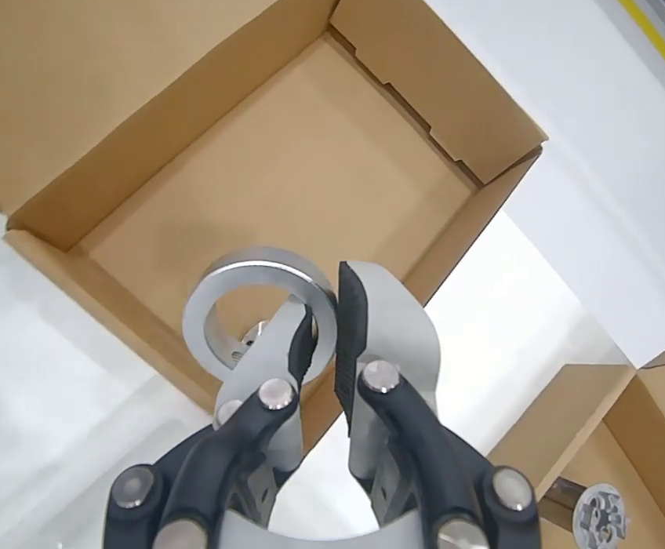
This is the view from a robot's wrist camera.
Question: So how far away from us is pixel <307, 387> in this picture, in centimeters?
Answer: 29

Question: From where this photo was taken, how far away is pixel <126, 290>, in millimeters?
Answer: 265

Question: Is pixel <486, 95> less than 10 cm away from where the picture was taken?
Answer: Nope

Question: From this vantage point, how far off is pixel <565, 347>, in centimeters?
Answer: 36

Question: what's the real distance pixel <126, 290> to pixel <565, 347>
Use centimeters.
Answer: 39

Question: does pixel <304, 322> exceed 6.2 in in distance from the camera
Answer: Nope

